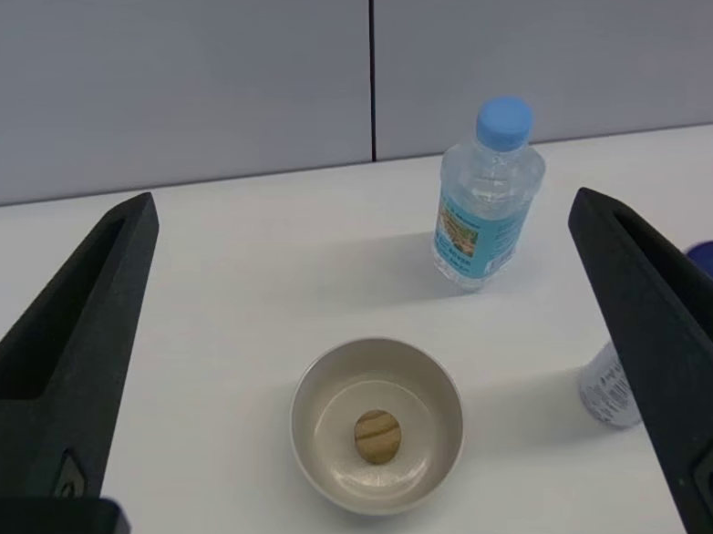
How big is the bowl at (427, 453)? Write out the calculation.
Physical size: about 11.7 cm
Edge pixels: (377, 338), (377, 514)
Size in the image = 514 - 338 = 176 px
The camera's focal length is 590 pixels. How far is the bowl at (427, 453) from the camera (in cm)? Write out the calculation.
Distance = focal length * physical size / size in the image = 590 * 11.7 / 176 = 39.2 cm
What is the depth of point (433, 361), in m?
0.42
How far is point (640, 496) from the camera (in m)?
0.39
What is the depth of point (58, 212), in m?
0.58
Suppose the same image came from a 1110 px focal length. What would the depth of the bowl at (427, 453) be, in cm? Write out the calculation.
Distance = focal length * physical size / size in the image = 1110 * 11.7 / 176 = 73.8 cm
